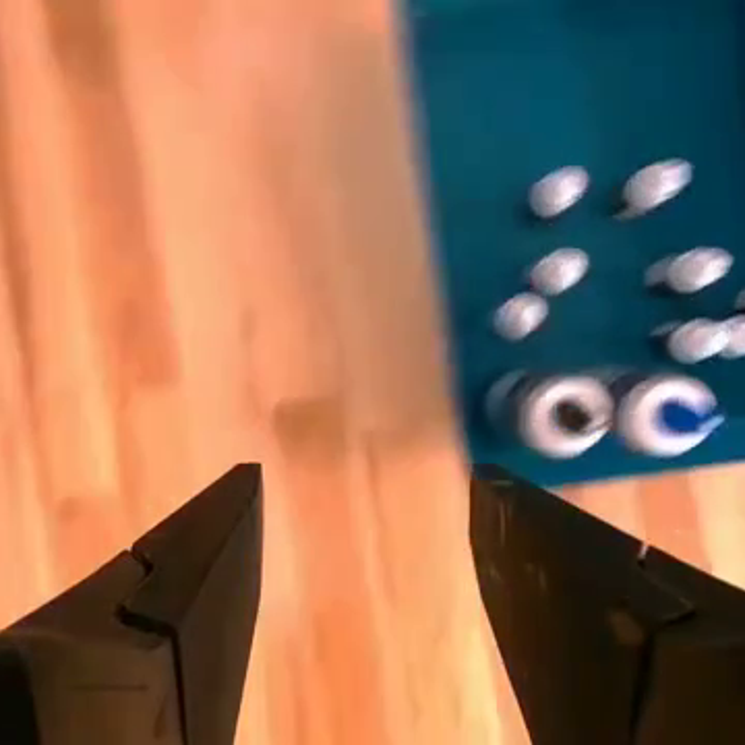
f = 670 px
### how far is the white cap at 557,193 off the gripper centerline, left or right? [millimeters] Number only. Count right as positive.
105

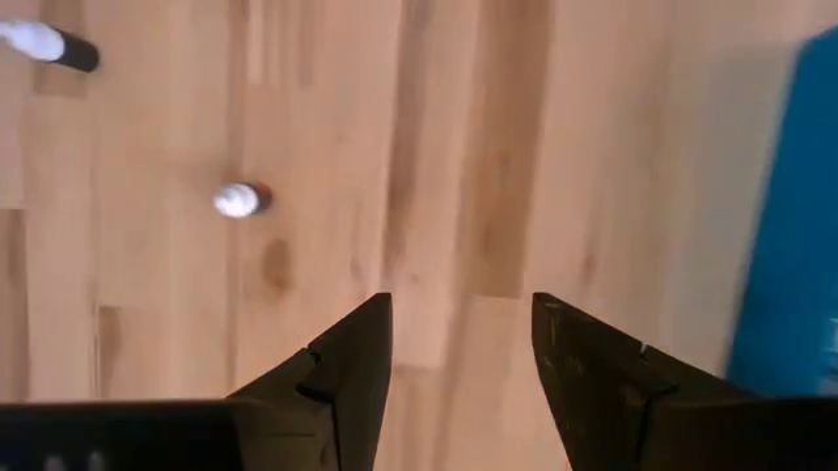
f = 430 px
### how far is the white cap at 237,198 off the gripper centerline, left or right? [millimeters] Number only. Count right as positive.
-110

